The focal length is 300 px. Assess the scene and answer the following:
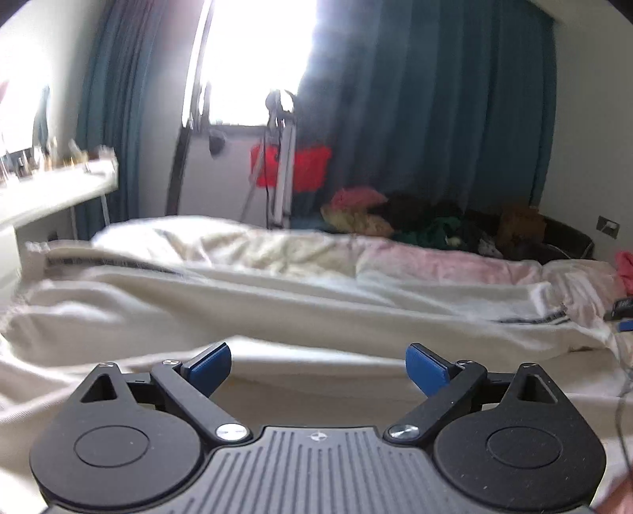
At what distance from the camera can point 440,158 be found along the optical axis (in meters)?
1.50

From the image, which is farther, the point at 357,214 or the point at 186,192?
the point at 186,192

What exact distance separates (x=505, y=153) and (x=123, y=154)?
239.2cm

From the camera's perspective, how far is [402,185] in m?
1.57

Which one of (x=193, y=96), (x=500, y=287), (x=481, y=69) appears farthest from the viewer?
(x=193, y=96)

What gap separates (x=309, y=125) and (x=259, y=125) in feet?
1.07

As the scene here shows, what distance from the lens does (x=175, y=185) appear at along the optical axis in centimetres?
92.4

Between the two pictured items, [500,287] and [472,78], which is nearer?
[500,287]

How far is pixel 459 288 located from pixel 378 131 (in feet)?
4.08

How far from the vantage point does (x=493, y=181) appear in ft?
5.09

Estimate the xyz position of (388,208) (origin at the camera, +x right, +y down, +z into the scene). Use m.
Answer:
(0.331, -0.298, 1.348)

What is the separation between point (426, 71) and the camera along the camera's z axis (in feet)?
4.23

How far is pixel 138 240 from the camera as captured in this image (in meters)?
0.47

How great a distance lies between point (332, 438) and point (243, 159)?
1.75m

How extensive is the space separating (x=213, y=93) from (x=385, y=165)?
3.745 feet

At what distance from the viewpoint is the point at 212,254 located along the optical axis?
48.3 centimetres

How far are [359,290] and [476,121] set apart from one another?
1.57 metres

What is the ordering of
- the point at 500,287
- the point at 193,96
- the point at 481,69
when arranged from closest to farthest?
the point at 500,287 → the point at 481,69 → the point at 193,96

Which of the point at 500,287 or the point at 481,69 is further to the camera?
the point at 481,69

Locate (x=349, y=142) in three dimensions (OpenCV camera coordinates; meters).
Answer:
(0.166, -0.696, 1.481)

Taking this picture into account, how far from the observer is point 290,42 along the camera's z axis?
1.35 meters

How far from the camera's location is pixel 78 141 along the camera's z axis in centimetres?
134.7

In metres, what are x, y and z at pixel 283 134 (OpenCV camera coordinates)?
(-0.131, -0.514, 1.019)
